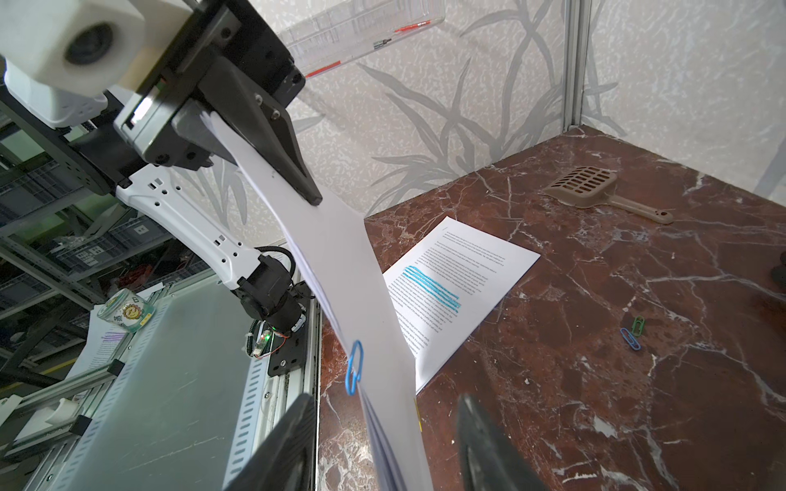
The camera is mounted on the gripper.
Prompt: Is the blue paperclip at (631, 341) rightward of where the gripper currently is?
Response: yep

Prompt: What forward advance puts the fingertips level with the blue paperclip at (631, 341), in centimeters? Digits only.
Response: 19.0

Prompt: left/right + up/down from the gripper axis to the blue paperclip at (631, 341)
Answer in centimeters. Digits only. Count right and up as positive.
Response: 29.6, -15.5

